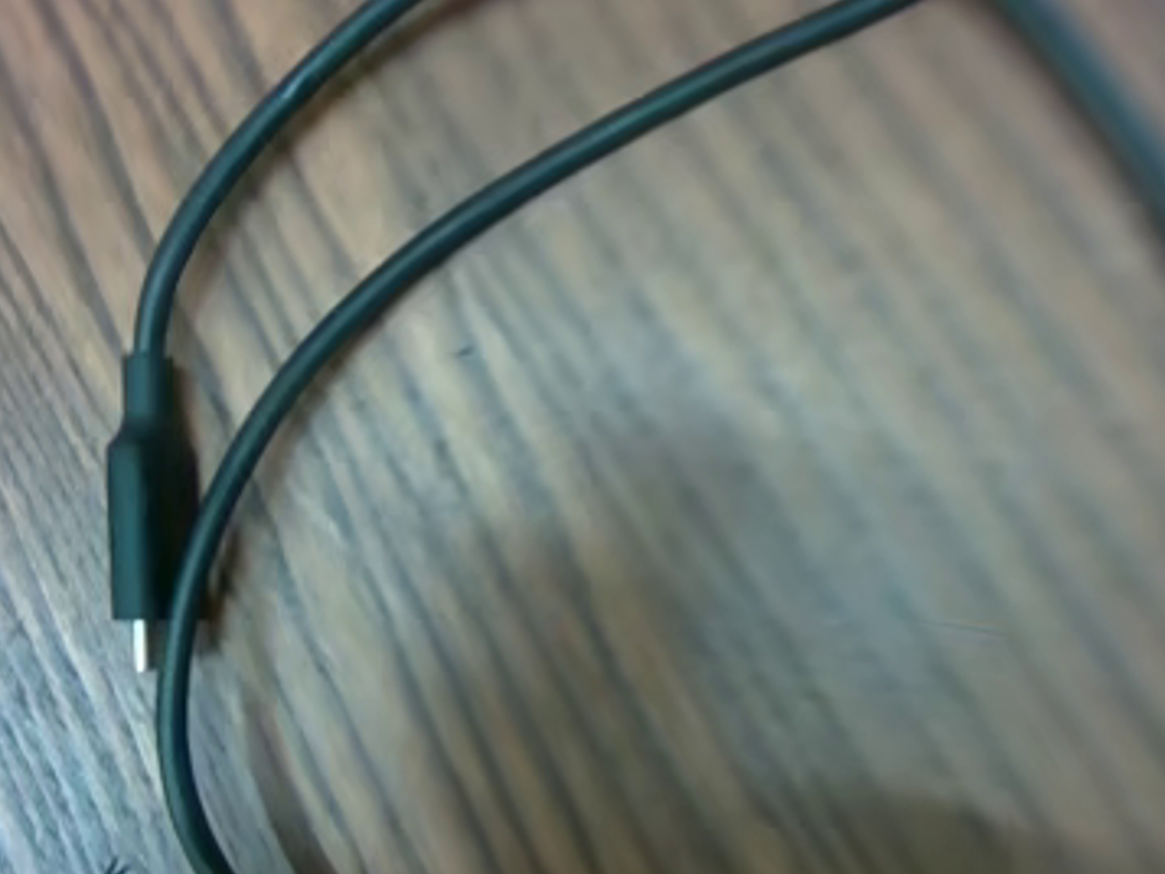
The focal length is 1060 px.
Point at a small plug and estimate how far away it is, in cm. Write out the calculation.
Position in the image: (151, 477)
Endpoints: (146, 353), (159, 646)
Size in pixels = √((159 − 146)² + (646 − 353)²) = 293 px
Physical size ≈ 3.9 cm
Depth = focal length × physical size / size in pixels = 1060 × 3.9 / 293 = 14.1 cm
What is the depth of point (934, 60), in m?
0.141
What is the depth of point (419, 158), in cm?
14.3
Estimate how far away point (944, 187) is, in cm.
14.1
